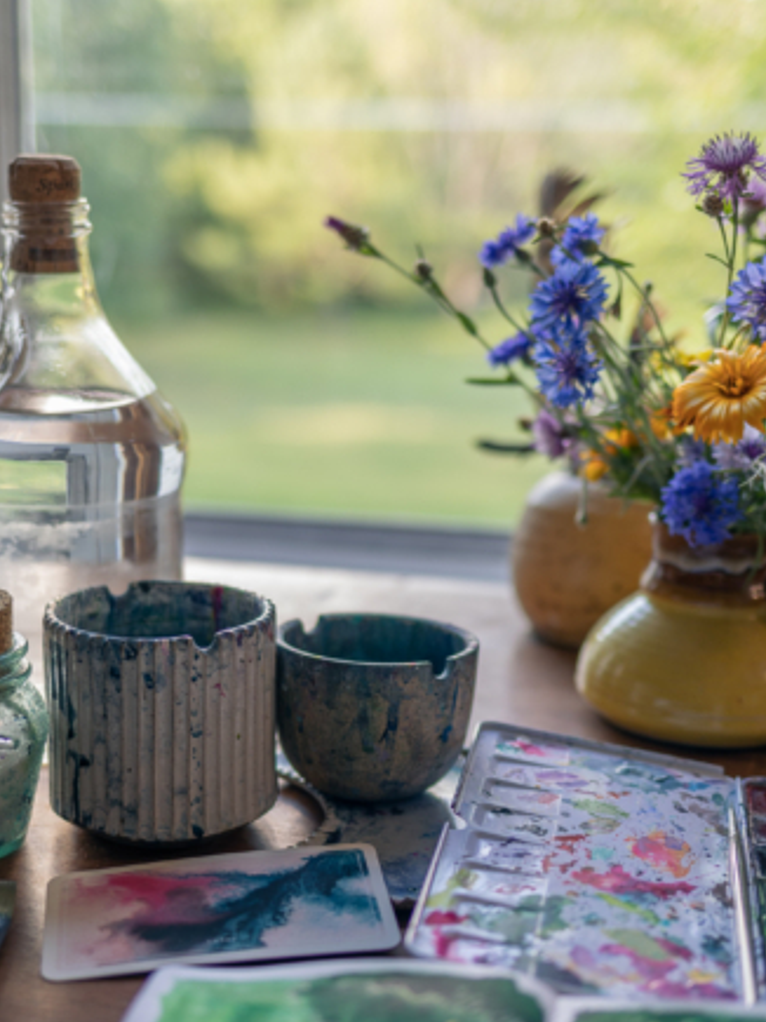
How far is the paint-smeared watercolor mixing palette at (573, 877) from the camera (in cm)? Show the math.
Edge pixels: (412, 913), (735, 911)
Actual size ≈ 14.6 cm
Size in pixels = sqrt((735 - 412)^2 + (913 - 911)^2) = 323 px
Focal length ≈ 1320 px
Distance from the camera = focal length * actual size / size in pixels = 1320 * 14.6 / 323 = 59.7 cm
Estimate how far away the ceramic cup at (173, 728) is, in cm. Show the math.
Edge pixels: (159, 580), (159, 843)
Actual size ≈ 12.3 cm
Size in pixels = 843 - 580 = 263 px
Distance from the camera = focal length * actual size / size in pixels = 1320 * 12.3 / 263 = 61.7 cm
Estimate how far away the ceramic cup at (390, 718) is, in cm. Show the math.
Edge pixels: (277, 704), (472, 704)
Actual size ≈ 9.8 cm
Size in pixels = 472 - 277 = 195 px
Distance from the camera = focal length * actual size / size in pixels = 1320 * 9.8 / 195 = 66.3 cm
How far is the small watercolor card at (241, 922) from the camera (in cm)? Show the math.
Edge pixels: (44, 926), (387, 895)
Actual size ≈ 15.1 cm
Size in pixels = sqrt((387 - 44)^2 + (926 - 895)^2) = 344 px
Distance from the camera = focal length * actual size / size in pixels = 1320 * 15.1 / 344 = 57.9 cm
